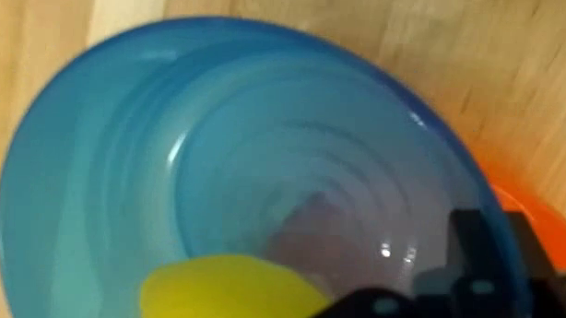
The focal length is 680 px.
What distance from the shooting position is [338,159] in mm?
190

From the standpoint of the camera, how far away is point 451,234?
0.153 meters

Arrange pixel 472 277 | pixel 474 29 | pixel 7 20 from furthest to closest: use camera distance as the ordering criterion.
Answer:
pixel 7 20, pixel 474 29, pixel 472 277

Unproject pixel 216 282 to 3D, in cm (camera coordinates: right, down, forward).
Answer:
(-1.7, 3.2, 17.5)

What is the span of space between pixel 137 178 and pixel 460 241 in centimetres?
9.6

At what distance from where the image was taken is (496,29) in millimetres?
226

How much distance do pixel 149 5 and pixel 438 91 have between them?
11.3 centimetres

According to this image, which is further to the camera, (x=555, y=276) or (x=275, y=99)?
(x=275, y=99)

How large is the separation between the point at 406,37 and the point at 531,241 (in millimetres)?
113

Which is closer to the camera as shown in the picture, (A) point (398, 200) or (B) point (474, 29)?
(A) point (398, 200)

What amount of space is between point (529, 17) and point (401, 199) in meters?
0.085

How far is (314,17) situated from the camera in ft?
0.805

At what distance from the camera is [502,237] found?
14.4cm

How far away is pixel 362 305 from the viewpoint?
0.380 ft

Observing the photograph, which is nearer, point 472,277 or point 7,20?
point 472,277

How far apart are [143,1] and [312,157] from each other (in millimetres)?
111

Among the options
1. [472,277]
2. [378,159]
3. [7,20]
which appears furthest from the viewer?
[7,20]

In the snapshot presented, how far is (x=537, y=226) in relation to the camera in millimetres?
210

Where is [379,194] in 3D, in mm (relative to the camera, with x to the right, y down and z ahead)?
(27, 10, 189)

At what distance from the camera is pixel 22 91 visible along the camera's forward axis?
0.294 metres

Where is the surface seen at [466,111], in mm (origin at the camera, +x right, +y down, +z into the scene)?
(66, -17, 238)

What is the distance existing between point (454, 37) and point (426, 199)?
7.5cm

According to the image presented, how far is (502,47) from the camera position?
22.7 centimetres
